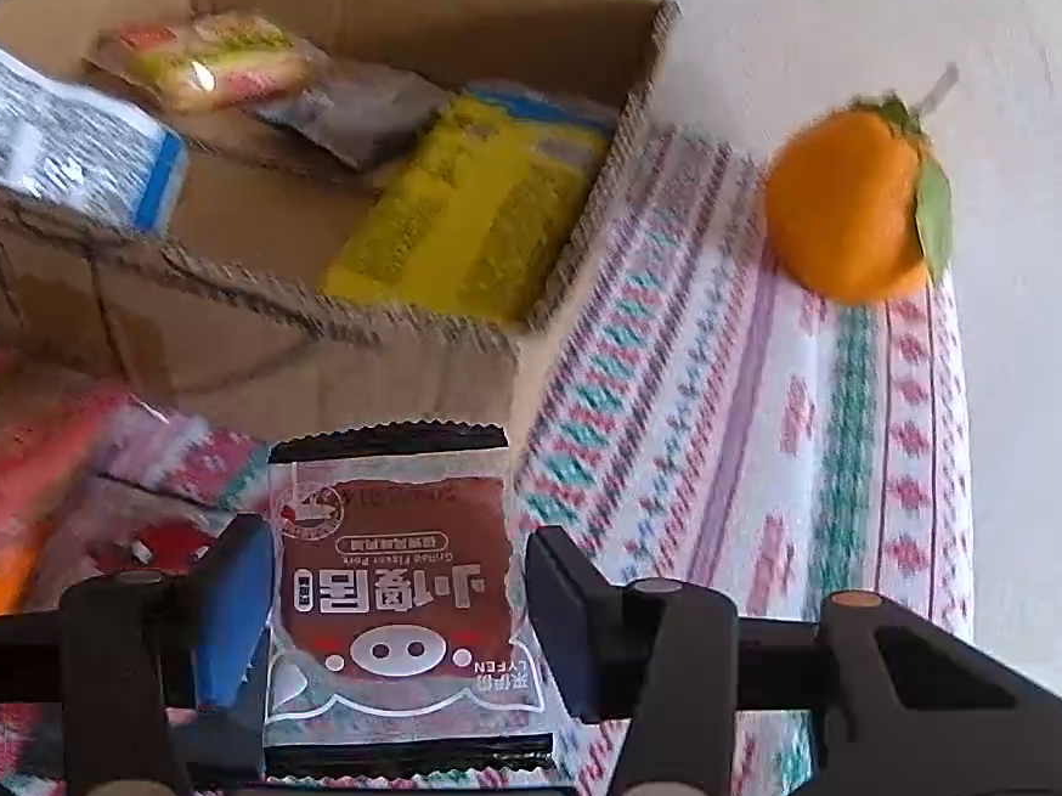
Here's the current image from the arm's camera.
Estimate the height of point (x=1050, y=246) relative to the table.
Approximately 1.9cm

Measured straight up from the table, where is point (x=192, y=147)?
Approximately 1.9cm

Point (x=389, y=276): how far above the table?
Approximately 2.8cm

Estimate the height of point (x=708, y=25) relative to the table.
Approximately 6.4cm

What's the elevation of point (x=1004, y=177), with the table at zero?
Approximately 4.3cm

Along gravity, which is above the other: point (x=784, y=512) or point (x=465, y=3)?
Point (x=465, y=3)

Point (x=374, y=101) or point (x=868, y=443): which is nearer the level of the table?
Point (x=868, y=443)

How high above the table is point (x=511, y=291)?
Approximately 3.1cm

